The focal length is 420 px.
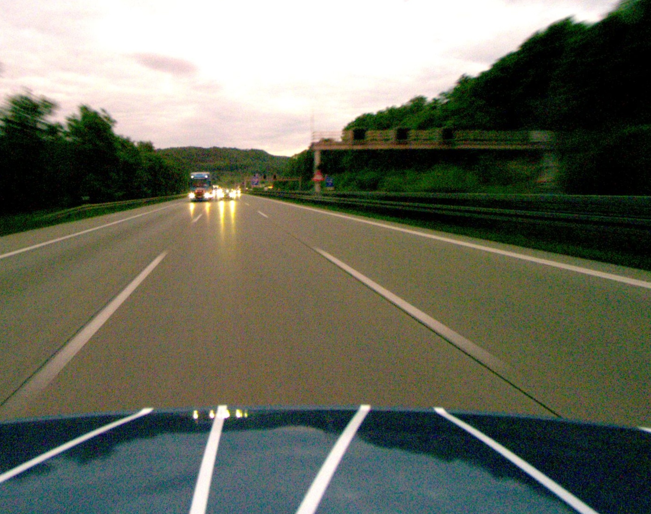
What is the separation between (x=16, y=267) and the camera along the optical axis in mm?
8406

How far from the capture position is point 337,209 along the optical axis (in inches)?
1141

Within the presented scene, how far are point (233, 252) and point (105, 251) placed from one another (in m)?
3.71

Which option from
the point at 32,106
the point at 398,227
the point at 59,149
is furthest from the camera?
the point at 59,149

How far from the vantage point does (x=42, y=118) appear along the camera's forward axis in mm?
24150

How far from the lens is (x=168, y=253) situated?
35.0ft

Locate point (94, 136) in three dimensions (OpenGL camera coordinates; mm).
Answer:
(-20736, 10687, -33681)

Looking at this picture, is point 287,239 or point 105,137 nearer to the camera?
point 287,239

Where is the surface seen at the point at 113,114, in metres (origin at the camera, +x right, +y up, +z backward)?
(-20.12, 13.43, -35.80)

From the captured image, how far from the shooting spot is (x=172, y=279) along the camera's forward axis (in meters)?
7.52

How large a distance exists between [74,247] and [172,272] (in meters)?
5.44

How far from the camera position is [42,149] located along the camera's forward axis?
84.4 ft

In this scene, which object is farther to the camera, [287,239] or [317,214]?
[317,214]

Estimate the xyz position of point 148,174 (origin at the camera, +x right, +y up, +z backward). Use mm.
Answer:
(-29188, 13414, -64626)

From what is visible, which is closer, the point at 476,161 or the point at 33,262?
the point at 33,262

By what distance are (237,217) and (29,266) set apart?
15015 millimetres

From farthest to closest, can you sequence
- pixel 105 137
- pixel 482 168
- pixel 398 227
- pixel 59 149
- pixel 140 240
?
pixel 482 168
pixel 105 137
pixel 59 149
pixel 398 227
pixel 140 240

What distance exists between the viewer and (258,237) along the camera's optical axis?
14.2m

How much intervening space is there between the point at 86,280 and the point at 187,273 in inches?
75.8

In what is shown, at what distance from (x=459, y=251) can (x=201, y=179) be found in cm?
4722

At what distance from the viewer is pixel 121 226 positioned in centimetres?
1852

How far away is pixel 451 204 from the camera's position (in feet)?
51.5

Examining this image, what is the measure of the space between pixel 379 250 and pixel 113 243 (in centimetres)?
805
